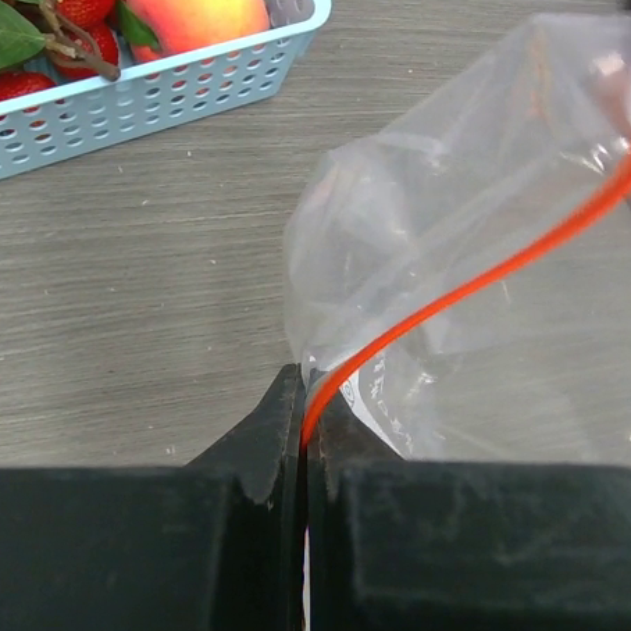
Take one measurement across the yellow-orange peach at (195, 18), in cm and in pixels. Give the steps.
Physical size ≈ 6.6 cm
Edges: (142, 18), (267, 18)
Apparent size = 267 − 142 = 125 px
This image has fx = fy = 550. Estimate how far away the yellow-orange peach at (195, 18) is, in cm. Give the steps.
Distance = focal length × physical size ÷ apparent size = 550 × 6.6 ÷ 125 = 29.0 cm
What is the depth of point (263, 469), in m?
0.080
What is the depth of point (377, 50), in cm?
38.9
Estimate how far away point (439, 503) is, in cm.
3.3
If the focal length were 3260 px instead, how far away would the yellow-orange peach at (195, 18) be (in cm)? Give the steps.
Distance = focal length × physical size ÷ apparent size = 3260 × 6.6 ÷ 125 = 172.1 cm
